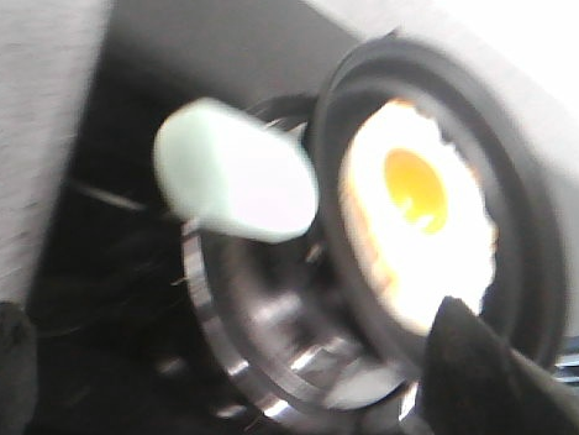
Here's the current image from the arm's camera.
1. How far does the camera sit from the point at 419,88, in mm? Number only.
303
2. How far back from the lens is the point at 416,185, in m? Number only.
0.292
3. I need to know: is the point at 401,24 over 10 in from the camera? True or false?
True.
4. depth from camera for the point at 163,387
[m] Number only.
0.249
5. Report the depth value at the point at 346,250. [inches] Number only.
9.1
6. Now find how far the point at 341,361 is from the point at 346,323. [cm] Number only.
6.6
